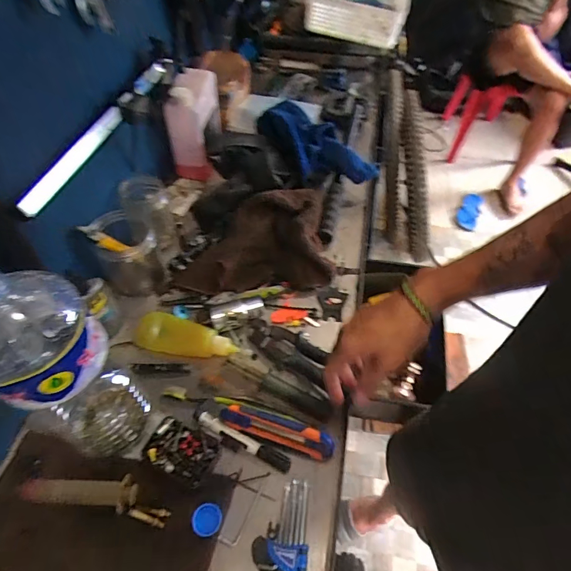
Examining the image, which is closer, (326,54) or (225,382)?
(225,382)

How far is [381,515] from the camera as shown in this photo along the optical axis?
1.154 m

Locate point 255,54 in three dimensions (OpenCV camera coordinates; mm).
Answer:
(-80, -624, 1068)

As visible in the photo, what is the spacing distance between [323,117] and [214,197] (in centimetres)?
40.2

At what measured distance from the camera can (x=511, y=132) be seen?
7.894 ft

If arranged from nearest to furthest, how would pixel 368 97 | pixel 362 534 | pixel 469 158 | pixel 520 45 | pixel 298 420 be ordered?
pixel 298 420 < pixel 368 97 < pixel 362 534 < pixel 520 45 < pixel 469 158

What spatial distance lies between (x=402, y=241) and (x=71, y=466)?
164.7 cm

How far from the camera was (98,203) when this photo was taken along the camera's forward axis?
0.581 meters

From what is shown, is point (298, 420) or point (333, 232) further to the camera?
point (333, 232)

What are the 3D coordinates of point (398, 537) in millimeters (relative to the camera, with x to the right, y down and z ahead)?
(346, 769, 1206)

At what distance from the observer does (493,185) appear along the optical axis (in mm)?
2320

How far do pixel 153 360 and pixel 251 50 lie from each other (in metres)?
0.889

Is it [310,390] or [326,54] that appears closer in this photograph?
[310,390]

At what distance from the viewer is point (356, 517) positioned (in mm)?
1159

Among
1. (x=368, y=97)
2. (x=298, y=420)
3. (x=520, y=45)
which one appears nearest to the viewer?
(x=298, y=420)

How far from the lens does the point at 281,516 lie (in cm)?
45.7

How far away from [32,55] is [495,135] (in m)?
2.587

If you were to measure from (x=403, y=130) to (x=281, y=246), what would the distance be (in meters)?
1.029

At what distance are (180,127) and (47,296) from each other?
0.499 meters

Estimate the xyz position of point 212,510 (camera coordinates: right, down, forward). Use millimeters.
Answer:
(-85, 261, 458)

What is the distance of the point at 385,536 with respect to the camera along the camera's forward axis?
1.212 m

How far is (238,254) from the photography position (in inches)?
25.85

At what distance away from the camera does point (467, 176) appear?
231.2 centimetres
